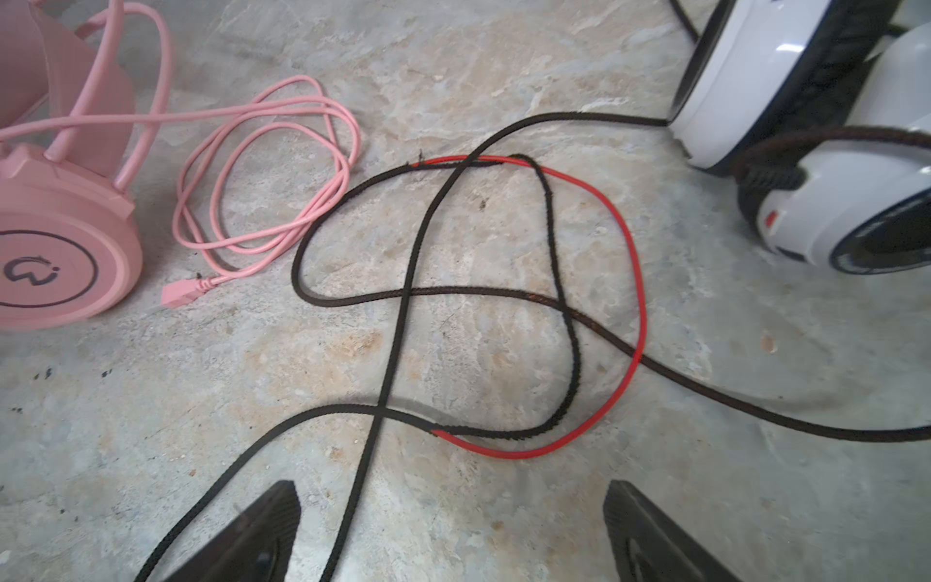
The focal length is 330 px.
If a plan requires the pink plug at (176, 292) to be right of the gripper in the camera view, is that requirement met?
A: no
B: yes
A
Would the right arm have the shorter reach to the white-and-black headphones at (806, 151), if arms stood at the photo's left and right edges?
A: yes
B: no
A
For someone standing across from the camera and looking straight back at it, is the white-and-black headphones at (806, 151) to the right or left of the pink plug at (176, 292)?
A: left
B: right
A
If someone viewed this photo upside down, would the pink plug at (176, 292) look lower than the white-and-black headphones at (806, 151) to them?
A: no
B: yes
A
